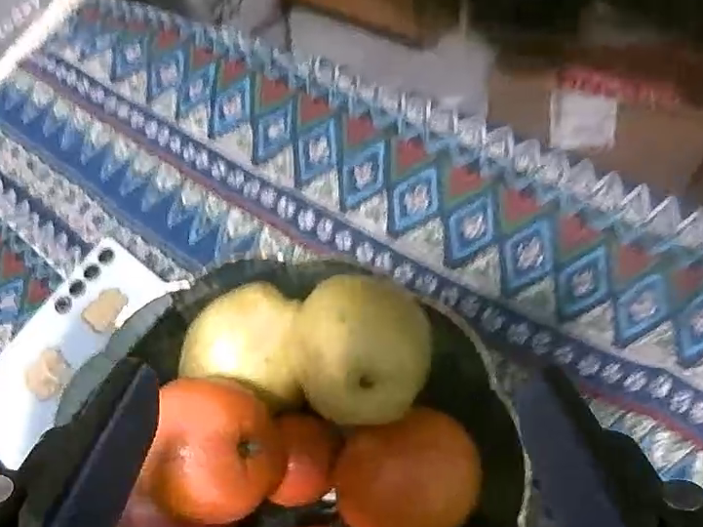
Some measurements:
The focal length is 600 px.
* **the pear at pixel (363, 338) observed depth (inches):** 9.1
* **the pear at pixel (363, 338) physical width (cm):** 5.6
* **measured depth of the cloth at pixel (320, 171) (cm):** 37.2
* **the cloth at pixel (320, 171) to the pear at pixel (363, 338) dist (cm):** 16.1
